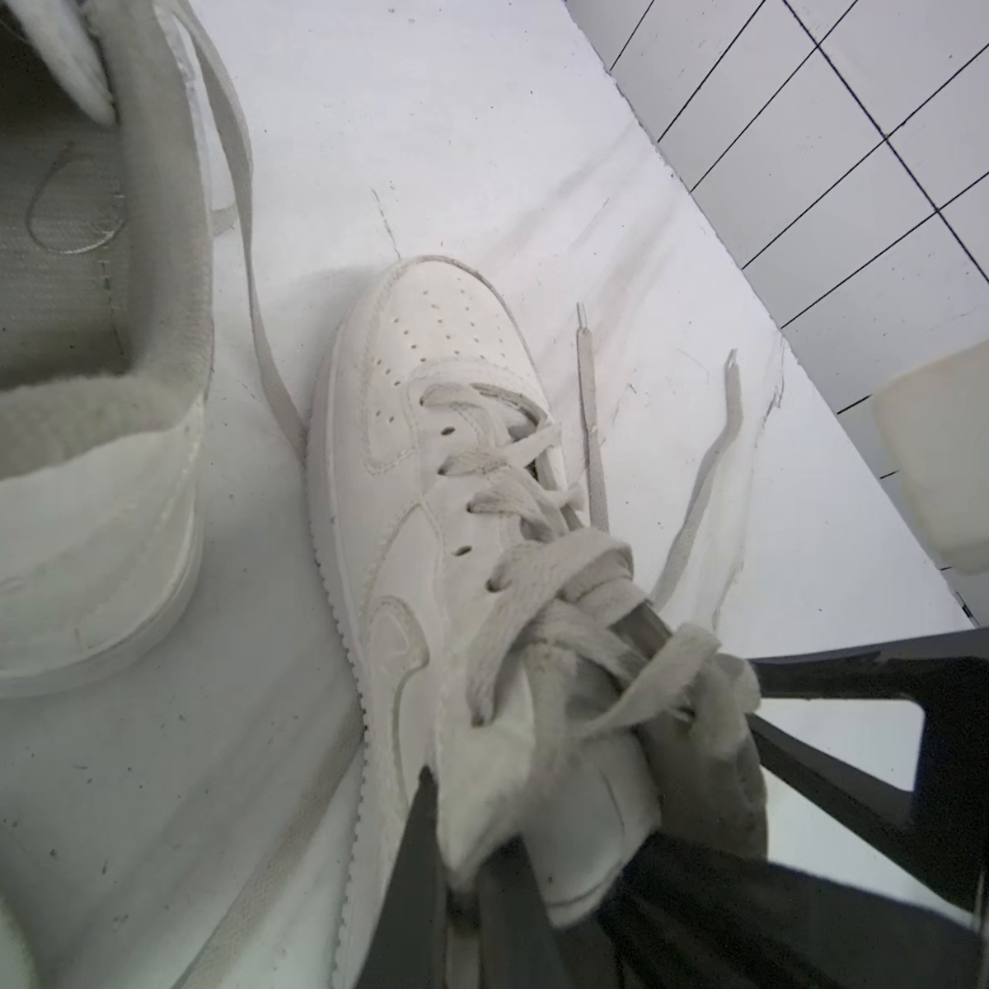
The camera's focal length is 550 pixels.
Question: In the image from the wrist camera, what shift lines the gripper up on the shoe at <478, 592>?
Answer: 0.6 cm right / 2.1 cm up

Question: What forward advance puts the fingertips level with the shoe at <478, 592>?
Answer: about 3.0 cm

